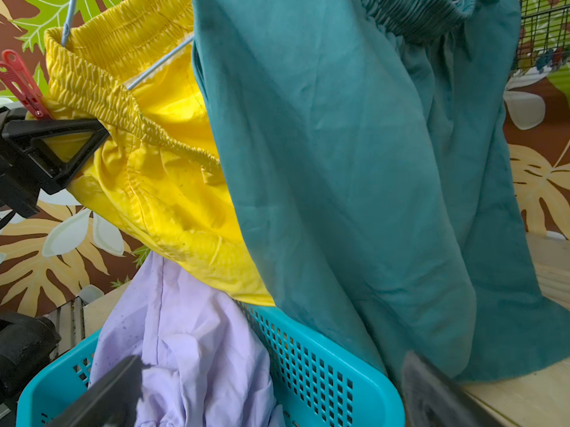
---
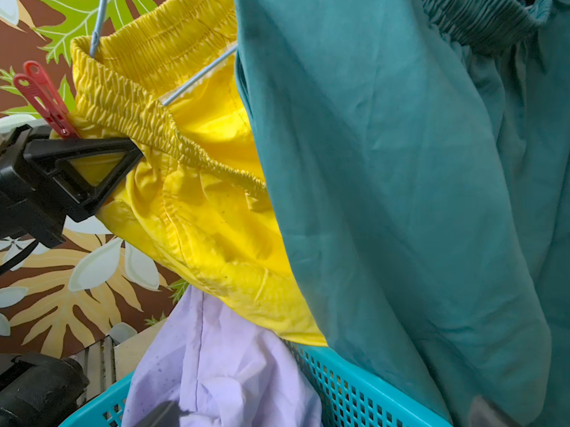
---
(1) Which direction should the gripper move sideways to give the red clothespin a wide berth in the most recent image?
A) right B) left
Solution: A
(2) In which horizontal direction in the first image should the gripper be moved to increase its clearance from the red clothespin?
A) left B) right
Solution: B
